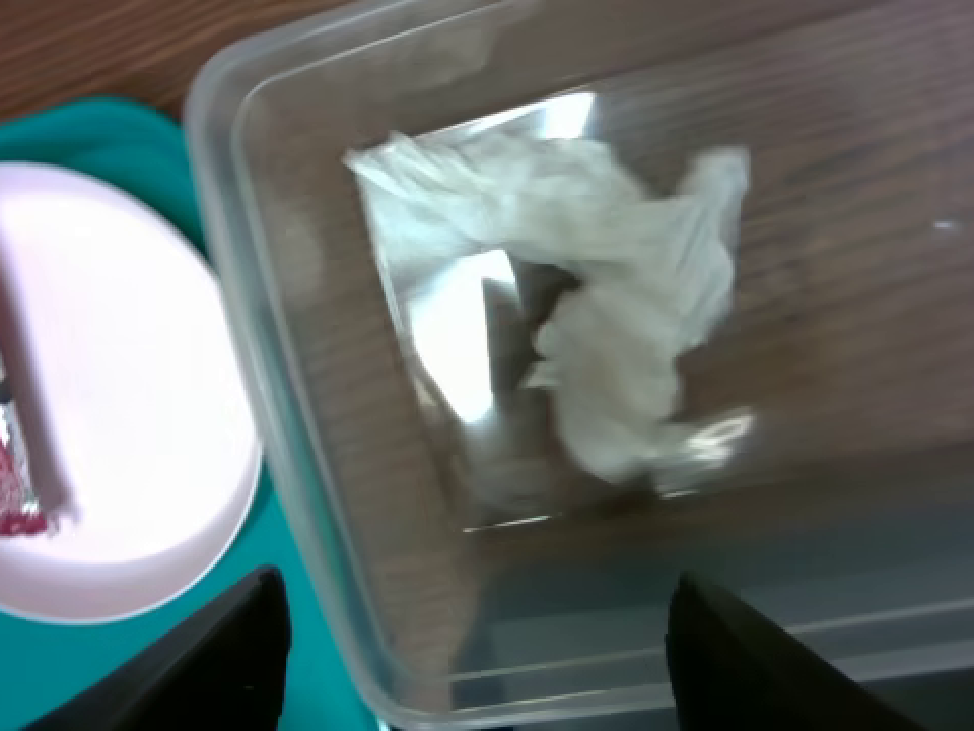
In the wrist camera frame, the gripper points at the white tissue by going up.
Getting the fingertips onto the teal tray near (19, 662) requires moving 0.22 m left, 0.19 m down and 0.15 m forward.
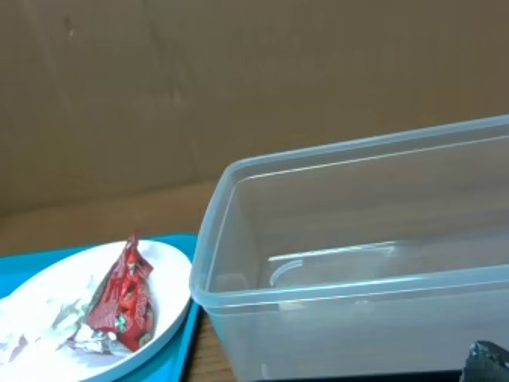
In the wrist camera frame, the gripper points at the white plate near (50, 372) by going down.
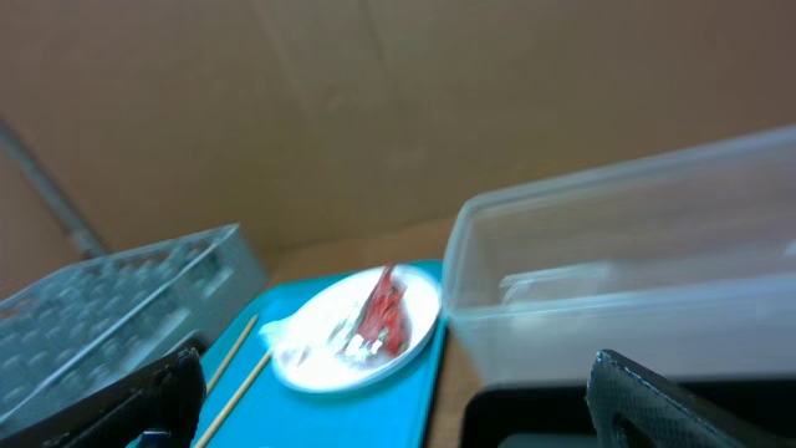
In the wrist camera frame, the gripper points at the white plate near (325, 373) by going down.
